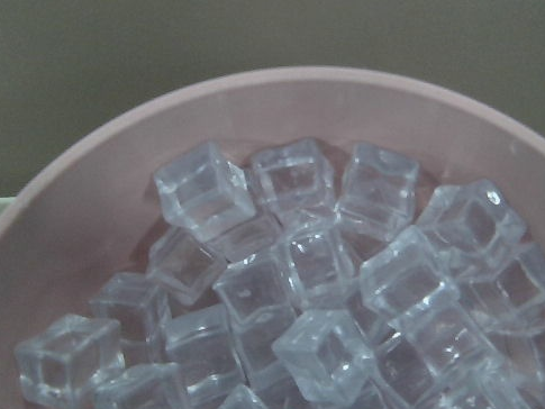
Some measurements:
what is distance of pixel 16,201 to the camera 5.3 in
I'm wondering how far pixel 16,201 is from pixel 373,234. 4.1 in
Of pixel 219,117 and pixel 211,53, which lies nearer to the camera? pixel 219,117
